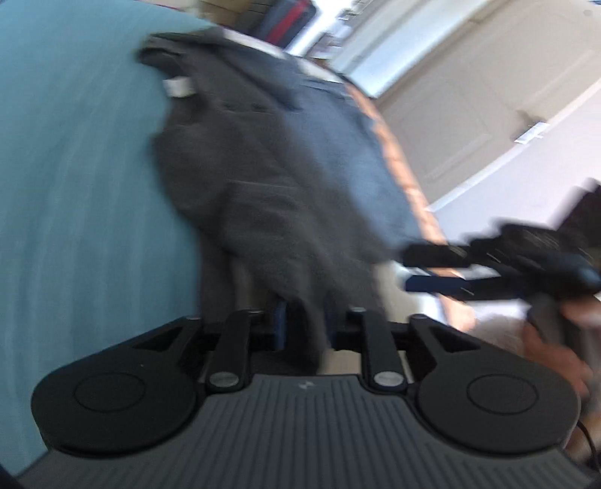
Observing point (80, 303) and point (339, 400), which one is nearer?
point (339, 400)

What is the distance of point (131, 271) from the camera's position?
0.509 feet

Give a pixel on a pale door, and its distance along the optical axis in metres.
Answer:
[469,112], 1.357 metres

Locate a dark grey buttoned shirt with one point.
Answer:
[262,169]

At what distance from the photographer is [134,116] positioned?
0.687 feet

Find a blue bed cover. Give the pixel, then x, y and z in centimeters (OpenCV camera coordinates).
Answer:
(76, 187), at (-16.4, -3.4, 14.8)

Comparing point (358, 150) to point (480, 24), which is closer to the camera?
point (358, 150)

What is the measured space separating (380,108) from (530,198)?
117.9 cm

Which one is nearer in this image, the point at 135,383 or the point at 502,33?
the point at 135,383

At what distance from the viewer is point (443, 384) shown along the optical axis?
0.054 m

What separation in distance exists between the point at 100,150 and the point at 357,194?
0.309 m

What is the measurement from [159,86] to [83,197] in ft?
0.549

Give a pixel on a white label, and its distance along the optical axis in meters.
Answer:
[180, 87], 0.249 meters

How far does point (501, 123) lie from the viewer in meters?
1.228

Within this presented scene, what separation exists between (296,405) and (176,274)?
0.152 m

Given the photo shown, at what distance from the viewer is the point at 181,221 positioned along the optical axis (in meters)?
0.198

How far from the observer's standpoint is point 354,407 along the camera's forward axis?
5.1 cm

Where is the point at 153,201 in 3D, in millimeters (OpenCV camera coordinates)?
(-116, -26, 190)

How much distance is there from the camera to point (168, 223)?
0.625 feet

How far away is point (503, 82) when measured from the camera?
1180 mm

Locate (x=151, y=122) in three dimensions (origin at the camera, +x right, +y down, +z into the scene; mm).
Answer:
(-146, -106, 221)
